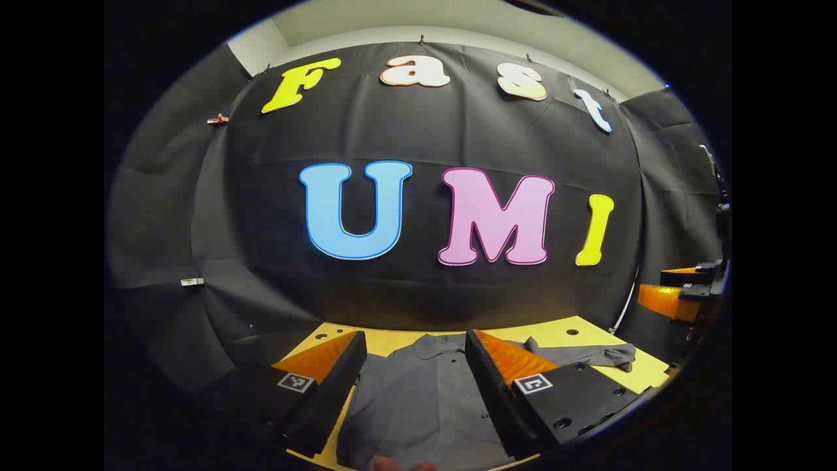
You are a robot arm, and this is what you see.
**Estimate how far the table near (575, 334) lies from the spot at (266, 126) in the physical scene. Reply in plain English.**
The Euclidean distance from the spot at (266, 126) to the table near (575, 334) measures 146.7 centimetres.

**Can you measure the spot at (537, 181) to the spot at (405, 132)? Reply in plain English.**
The distance from the spot at (537, 181) to the spot at (405, 132) is 43.9 centimetres.

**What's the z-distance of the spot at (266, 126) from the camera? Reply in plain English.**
The range from the camera to the spot at (266, 126) is 52.8 centimetres.

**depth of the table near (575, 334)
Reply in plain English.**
In camera coordinates, the table near (575, 334) has a depth of 53.8 centimetres.

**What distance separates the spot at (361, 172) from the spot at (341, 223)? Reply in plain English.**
The spot at (341, 223) lies at a distance from the spot at (361, 172) of about 18.4 centimetres.

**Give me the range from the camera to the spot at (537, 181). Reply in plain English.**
Measured from the camera, the spot at (537, 181) is 55.8 centimetres away.

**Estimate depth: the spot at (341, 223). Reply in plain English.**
The distance between the camera and the spot at (341, 223) comes out to 58.7 centimetres.

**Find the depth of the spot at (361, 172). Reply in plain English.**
The spot at (361, 172) appears at a camera distance of 56.8 centimetres.

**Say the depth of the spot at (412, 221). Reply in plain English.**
The range from the camera to the spot at (412, 221) is 59.4 centimetres.

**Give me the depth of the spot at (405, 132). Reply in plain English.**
The range from the camera to the spot at (405, 132) is 55.5 centimetres.

